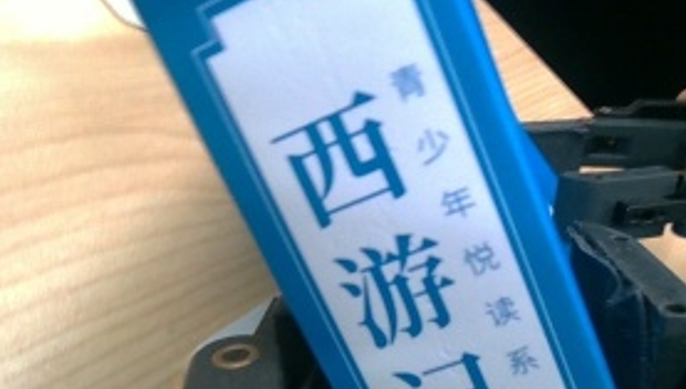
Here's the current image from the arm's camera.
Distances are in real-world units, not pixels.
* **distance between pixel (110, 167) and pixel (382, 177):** 15 cm.
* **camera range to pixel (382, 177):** 6 cm.
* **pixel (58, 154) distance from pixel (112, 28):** 7 cm.
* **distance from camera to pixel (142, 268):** 17 cm.
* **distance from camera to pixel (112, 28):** 23 cm.
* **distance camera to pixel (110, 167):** 19 cm.
